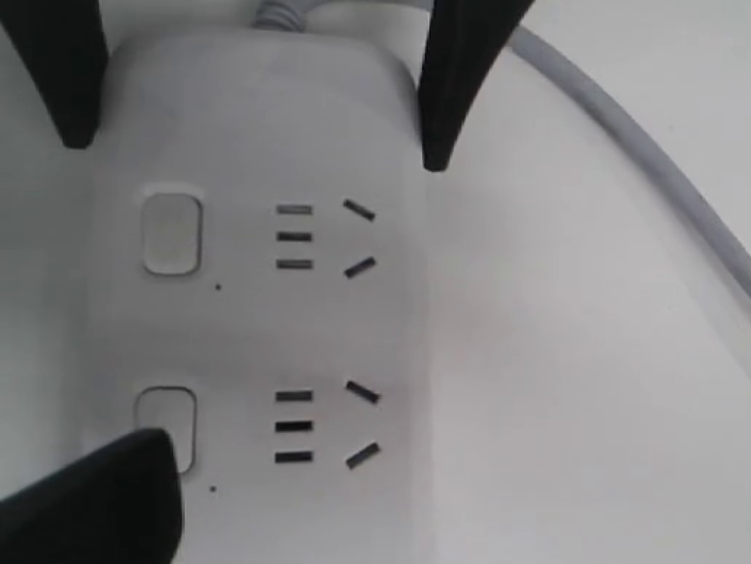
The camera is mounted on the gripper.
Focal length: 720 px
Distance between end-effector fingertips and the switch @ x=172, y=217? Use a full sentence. The Euclidean distance from the gripper fingertips to the switch @ x=172, y=217 is 95 mm.
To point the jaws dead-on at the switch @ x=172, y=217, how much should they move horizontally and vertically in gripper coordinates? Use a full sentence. In the tool frame, pointing the fingers straight at the switch @ x=172, y=217 calls for a shift of 65 mm to the left and 40 mm up.
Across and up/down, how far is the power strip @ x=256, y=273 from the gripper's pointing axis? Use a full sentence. To line the gripper up with the power strip @ x=256, y=273 in its own frame, it should move 47 mm to the left and 28 mm up.
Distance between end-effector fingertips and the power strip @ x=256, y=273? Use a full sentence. The Euclidean distance from the gripper fingertips to the power strip is 76 mm.
